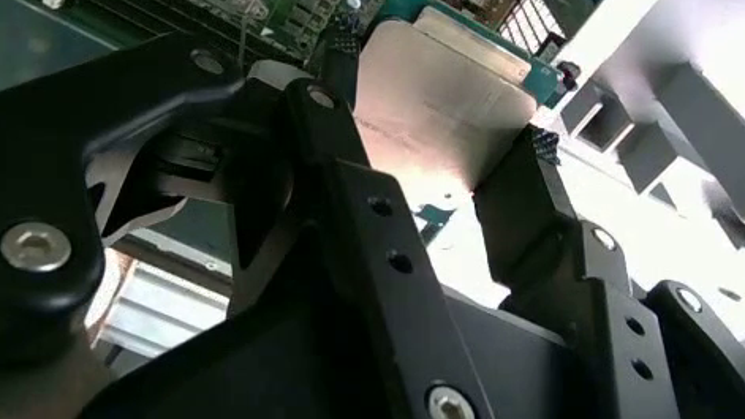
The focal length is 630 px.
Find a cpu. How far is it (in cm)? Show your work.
Pixel: (442, 98)
Opposite edges: (357, 64), (506, 153)
Apparent size = √((506 - 357)² + (153 - 64)²) = 174 px
Real size ≈ 4.1 cm
Distance from the camera = focal length · real size / apparent size = 630 · 4.1 / 174 = 14.8 cm
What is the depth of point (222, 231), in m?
0.30
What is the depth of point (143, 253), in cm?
28.3
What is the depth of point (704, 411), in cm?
9.7
